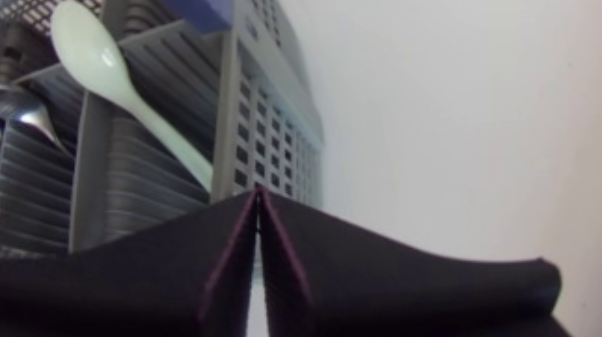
> Measure how far point (533, 200) and point (558, 69) are from each other. Use cm. Leave out the unit.
7.2
> What's the distance to point (558, 69) from the camera position? Use cm. Leave out the unit.
19.4
> Estimate depth: point (455, 15). Use cm. Leave out the unit.
22.0
> Could you work out the distance between point (455, 15) and point (418, 6)? Use cm. Leave out the unit.
2.3
> Camera-to-point (418, 6) range? Use cm. Leave out the unit.
22.9
